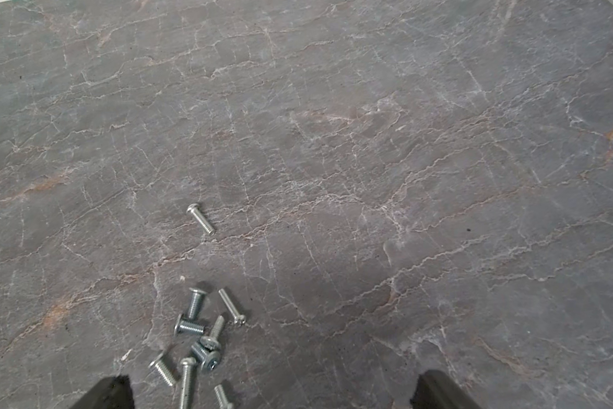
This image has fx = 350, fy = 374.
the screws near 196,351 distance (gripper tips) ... 10 centimeters
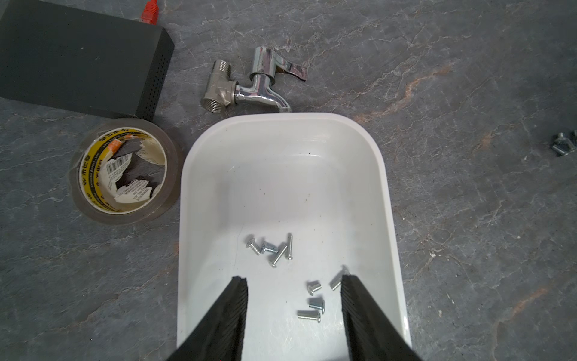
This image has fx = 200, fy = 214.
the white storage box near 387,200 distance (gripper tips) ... 11 centimeters
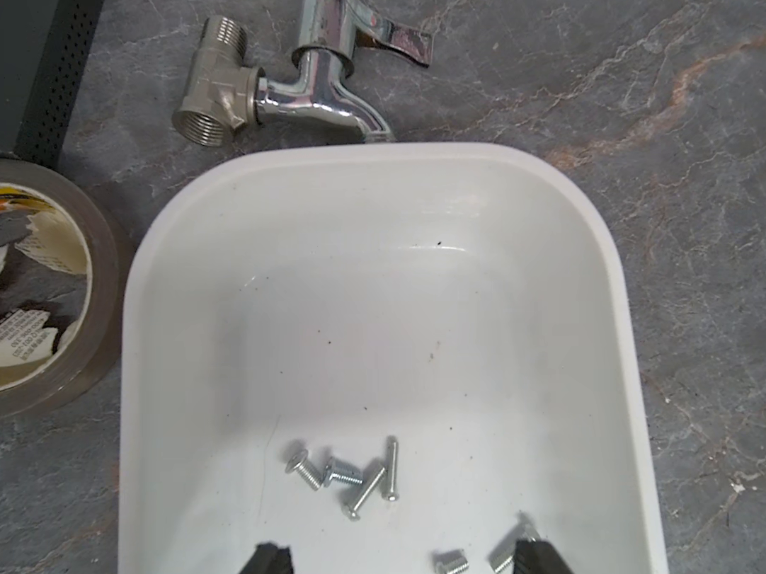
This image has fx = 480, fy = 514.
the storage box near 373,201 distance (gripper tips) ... 13 centimeters
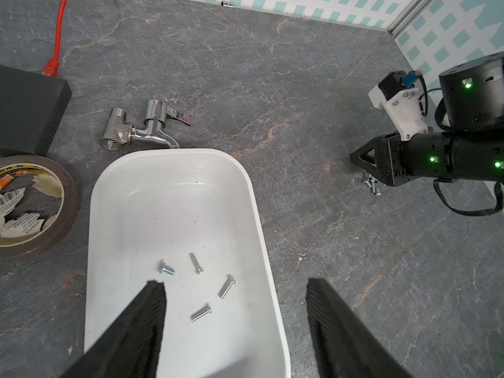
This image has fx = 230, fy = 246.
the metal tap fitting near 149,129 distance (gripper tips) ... 26 centimeters
